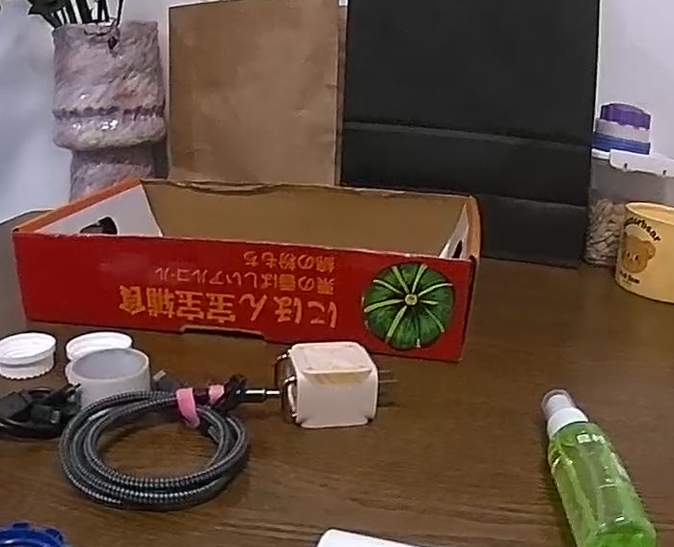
The estimated distance from the surface at (90, 38) to the surface at (384, 304) is 499 mm.
Taking depth into account, the surface at (570, 469) and the surface at (266, 363) are 214 mm apart.
The distance from the camera to the surface at (359, 113) is 730 mm.
A straight line from the surface at (359, 113) to the surface at (403, 454) would be 456 mm long.
The distance from the camera to the surface at (90, 38) comes out to 738 mm.
The camera is separated from the surface at (570, 469) by 304 mm.
